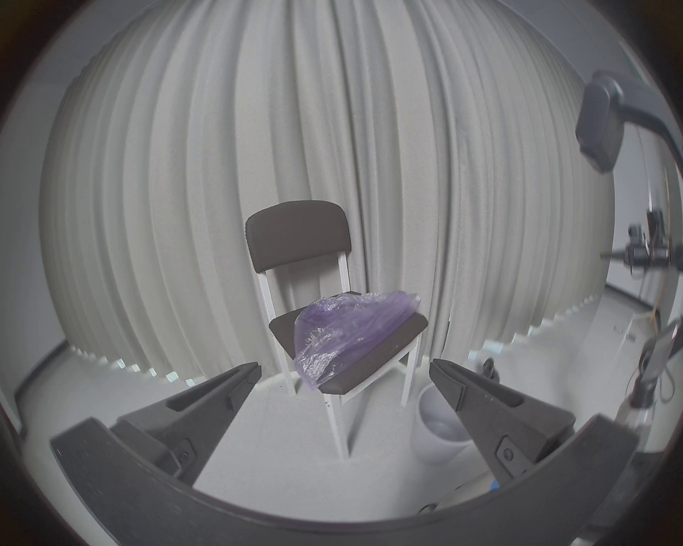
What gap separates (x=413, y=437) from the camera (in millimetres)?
446

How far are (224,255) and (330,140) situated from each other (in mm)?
592

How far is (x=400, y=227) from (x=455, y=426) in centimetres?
79.1

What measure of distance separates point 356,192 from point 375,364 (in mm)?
550

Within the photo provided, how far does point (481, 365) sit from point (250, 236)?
120.8cm

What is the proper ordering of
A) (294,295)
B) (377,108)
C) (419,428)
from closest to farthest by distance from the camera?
1. (419,428)
2. (377,108)
3. (294,295)

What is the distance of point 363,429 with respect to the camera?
57.0 cm

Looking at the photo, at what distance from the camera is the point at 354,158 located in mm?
593

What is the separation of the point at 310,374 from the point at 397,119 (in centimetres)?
84.9

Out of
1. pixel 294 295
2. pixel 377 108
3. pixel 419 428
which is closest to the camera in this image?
pixel 419 428

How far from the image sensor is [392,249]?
26.05 inches

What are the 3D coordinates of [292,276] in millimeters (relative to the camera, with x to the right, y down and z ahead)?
(-191, 8, 726)

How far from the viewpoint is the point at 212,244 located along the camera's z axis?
568mm

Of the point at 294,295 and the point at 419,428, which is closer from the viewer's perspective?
the point at 419,428

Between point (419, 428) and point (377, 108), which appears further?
point (377, 108)

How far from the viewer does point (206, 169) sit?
0.496 metres

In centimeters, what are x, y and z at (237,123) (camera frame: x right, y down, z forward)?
(-38.0, -55.8, 50.7)

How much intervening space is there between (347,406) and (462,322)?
62.3 centimetres

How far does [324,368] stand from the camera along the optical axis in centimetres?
32.7

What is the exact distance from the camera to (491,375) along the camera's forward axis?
56.2 cm

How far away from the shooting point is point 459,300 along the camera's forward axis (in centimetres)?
70.2

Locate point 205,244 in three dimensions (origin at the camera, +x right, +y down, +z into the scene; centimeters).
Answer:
(-49.7, -10.9, 57.9)

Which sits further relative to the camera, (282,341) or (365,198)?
(365,198)
